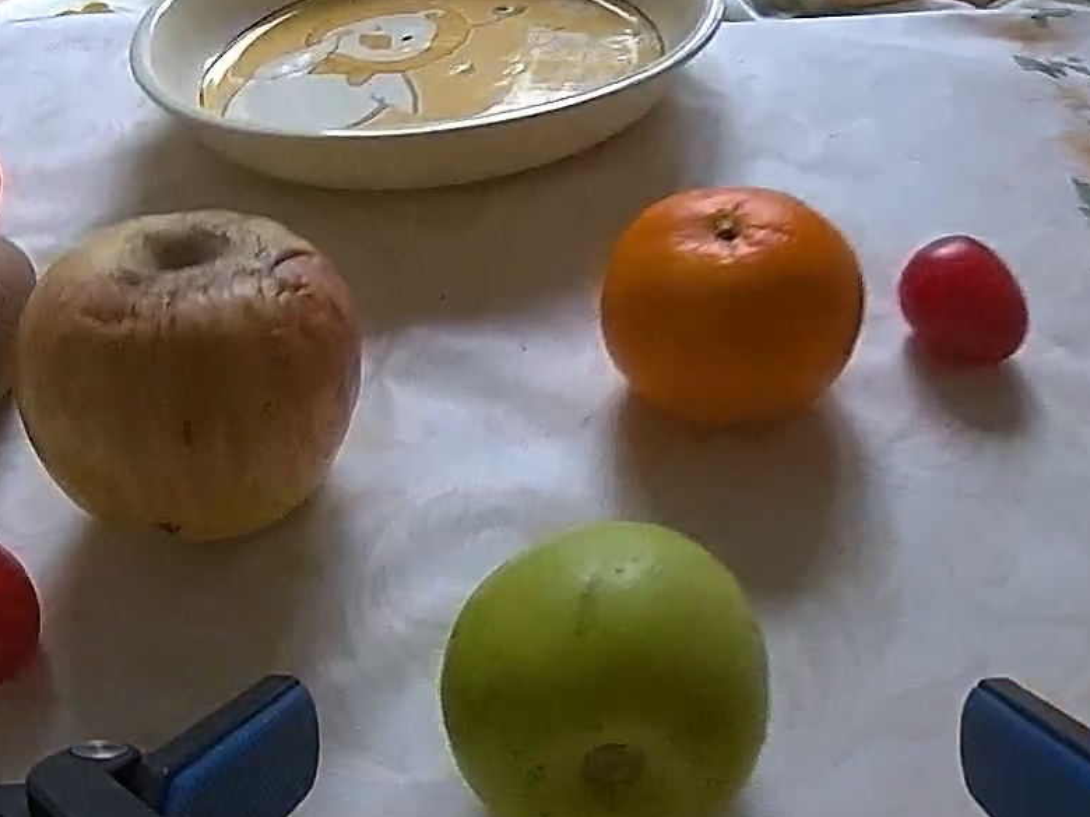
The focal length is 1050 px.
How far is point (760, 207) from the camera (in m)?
0.220
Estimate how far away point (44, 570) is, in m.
0.200
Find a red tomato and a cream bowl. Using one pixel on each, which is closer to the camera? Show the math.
Red tomato: at (962, 299), depth ~ 24.0 cm
Cream bowl: at (689, 50), depth ~ 28.8 cm
Depths: 24.0 < 28.8
Closer to the camera: red tomato
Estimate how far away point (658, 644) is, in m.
0.147
